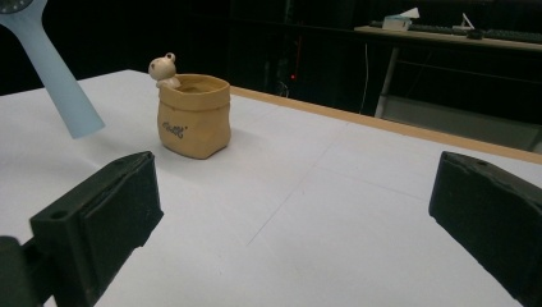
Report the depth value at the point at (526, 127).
133.2cm
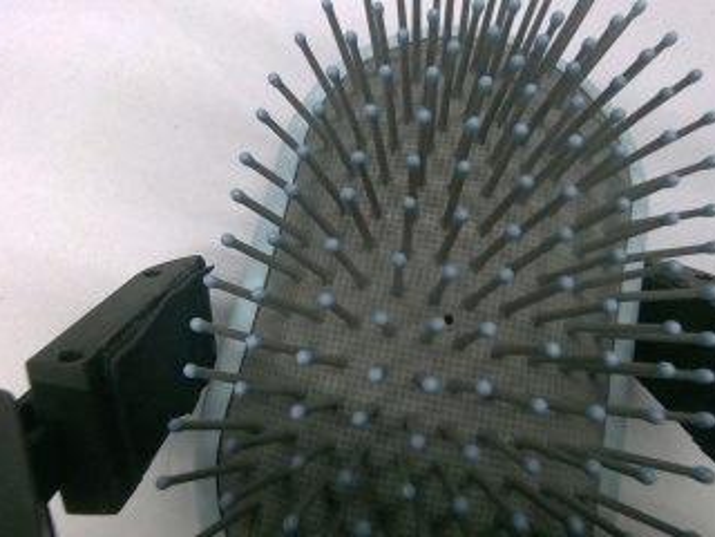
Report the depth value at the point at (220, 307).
9.8cm
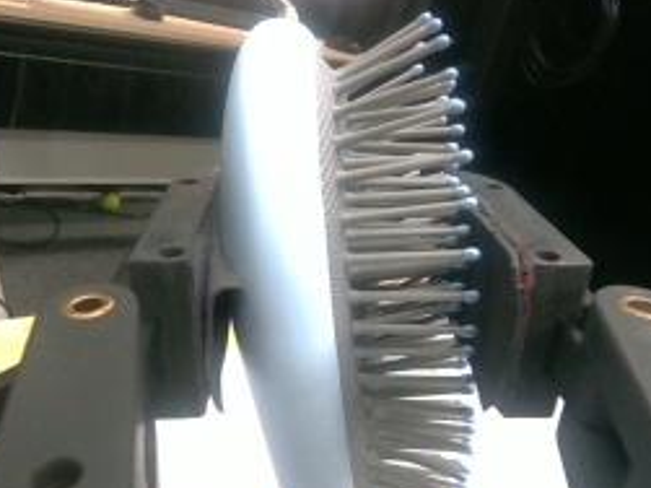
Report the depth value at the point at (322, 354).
8.7cm
